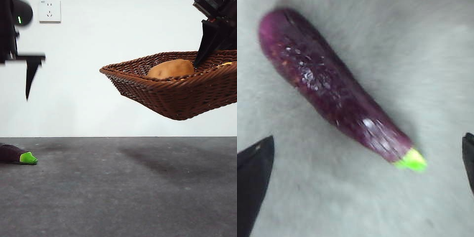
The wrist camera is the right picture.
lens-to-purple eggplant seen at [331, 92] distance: 0.24 m
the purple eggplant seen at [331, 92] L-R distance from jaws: 0.03 m left
